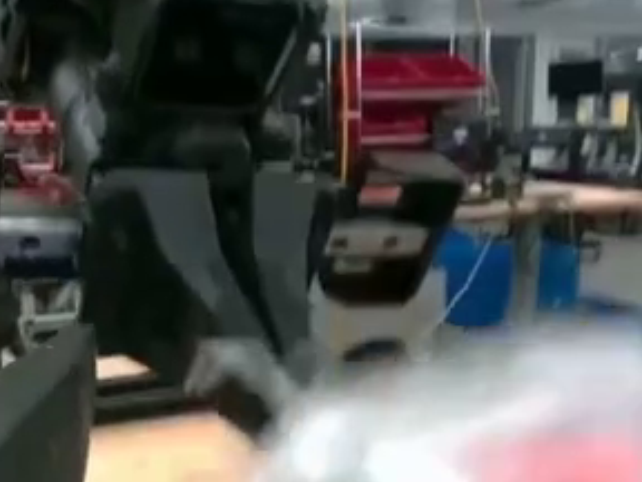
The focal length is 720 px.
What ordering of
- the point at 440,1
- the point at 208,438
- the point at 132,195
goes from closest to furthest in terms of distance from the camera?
the point at 132,195, the point at 208,438, the point at 440,1

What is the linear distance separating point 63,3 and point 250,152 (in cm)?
12.3

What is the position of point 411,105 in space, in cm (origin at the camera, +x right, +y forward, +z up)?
(50.3, 438.5, 79.1)

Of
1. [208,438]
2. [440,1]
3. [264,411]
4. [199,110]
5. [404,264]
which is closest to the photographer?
[264,411]

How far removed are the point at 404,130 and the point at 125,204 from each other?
4289 mm

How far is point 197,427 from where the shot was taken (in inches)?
26.47

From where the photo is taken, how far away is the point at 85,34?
0.29 metres

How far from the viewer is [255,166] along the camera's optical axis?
0.23 meters

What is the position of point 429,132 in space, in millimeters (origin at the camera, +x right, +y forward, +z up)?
(612, 4457, 641)

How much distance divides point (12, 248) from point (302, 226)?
0.09 meters

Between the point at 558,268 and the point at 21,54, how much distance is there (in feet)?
11.79

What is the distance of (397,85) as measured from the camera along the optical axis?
14.138 feet

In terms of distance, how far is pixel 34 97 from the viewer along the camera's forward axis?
1.034 feet

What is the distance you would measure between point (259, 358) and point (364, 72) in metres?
4.27

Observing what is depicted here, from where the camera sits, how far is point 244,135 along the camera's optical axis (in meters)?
0.24

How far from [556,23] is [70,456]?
6.12m

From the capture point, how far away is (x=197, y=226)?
0.20 meters

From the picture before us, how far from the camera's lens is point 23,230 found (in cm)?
19.8

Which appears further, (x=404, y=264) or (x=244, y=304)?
(x=404, y=264)

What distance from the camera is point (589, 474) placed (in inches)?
2.96

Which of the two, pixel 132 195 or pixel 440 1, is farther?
pixel 440 1

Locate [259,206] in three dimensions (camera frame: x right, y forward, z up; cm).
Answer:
(-1.8, 20.8, 1.0)

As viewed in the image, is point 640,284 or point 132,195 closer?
point 132,195
